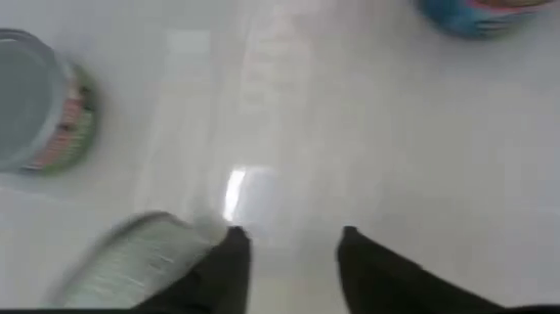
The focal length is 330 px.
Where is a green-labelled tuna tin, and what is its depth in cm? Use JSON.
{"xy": [14, 114], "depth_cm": 18.4}
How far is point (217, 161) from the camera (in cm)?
20.2
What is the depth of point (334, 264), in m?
0.190
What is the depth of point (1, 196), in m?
0.218
